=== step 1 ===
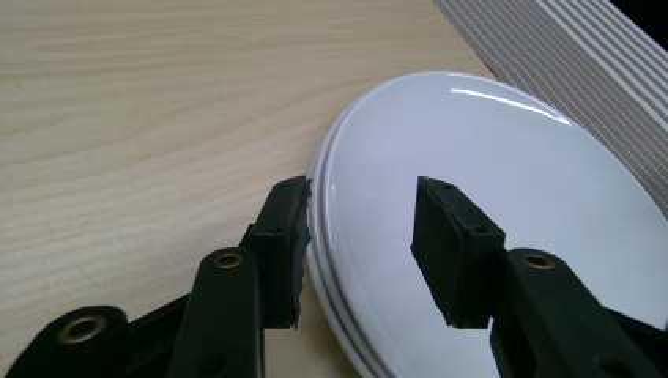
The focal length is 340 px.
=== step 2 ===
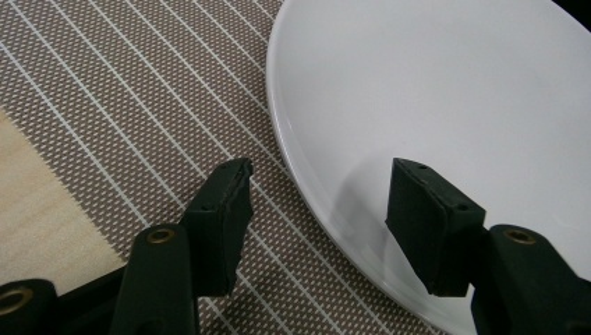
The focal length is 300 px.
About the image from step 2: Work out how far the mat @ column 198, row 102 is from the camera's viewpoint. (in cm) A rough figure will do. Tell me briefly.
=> Depth: 13 centimeters.
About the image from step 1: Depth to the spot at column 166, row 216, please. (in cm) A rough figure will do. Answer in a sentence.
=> The depth is 16 centimeters.
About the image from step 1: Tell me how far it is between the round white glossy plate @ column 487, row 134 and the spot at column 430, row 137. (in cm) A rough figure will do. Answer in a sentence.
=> That's roughly 4 centimeters.
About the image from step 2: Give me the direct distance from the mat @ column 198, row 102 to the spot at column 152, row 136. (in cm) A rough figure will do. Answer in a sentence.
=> That's roughly 2 centimeters.
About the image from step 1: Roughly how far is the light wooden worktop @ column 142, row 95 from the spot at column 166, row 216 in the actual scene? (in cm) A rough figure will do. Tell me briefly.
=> Looks like 7 centimeters.
